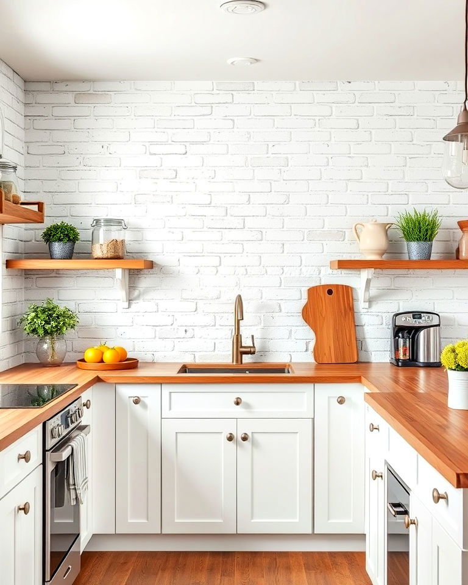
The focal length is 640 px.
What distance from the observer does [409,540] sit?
2078 millimetres

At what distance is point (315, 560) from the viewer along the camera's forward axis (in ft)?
10.4

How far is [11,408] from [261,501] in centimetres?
140

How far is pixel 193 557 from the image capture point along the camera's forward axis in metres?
3.20

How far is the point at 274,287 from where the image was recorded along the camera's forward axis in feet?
12.2

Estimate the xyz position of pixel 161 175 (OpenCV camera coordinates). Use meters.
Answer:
(-0.42, -0.68, 3.72)

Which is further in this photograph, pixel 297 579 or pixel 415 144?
pixel 415 144

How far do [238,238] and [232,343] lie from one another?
61 centimetres

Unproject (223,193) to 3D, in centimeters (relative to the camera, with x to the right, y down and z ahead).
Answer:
(-6, -57, 372)

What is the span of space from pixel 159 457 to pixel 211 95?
6.69 ft

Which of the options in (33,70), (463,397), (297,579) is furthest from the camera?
(33,70)

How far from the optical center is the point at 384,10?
8.83 ft

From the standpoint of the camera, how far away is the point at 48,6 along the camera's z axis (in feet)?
8.75

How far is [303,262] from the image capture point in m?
3.72

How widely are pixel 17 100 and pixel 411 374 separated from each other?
8.57 ft

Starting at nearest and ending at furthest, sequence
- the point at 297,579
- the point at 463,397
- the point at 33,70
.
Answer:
1. the point at 463,397
2. the point at 297,579
3. the point at 33,70

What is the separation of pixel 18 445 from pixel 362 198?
2381mm

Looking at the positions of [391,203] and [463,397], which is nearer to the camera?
[463,397]

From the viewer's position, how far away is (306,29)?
2.91 meters

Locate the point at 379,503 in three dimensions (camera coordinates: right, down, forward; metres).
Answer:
(0.58, 0.83, 2.53)

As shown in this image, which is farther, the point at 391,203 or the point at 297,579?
the point at 391,203

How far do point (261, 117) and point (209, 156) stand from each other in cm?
37

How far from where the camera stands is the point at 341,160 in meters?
3.71
